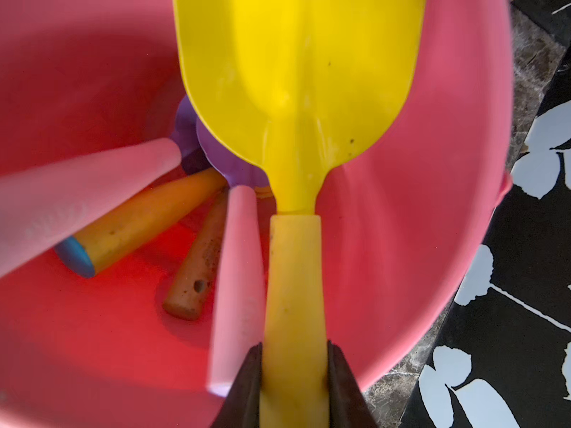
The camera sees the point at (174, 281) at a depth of 144 mm.
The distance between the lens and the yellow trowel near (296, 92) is 83 mm.
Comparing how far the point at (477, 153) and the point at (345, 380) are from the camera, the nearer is the point at (345, 380).
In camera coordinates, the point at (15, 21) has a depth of 86 mm.
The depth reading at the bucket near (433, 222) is 109 mm.
